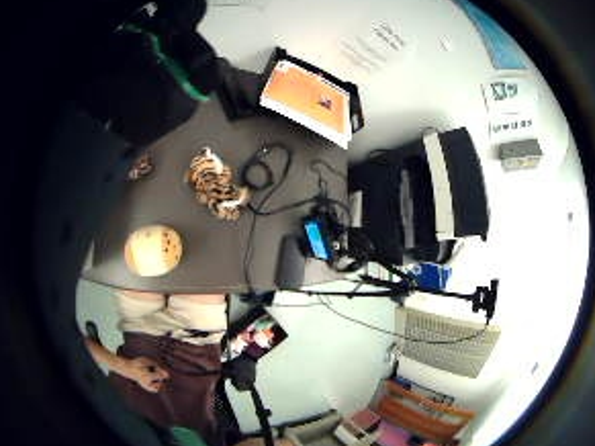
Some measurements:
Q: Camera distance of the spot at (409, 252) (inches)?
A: 25.7 inches
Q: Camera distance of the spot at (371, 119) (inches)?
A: 24.5 inches
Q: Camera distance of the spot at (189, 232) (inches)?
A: 13.1 inches
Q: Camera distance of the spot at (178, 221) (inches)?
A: 12.7 inches
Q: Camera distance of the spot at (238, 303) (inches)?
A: 40.7 inches
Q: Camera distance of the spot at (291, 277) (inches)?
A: 16.8 inches
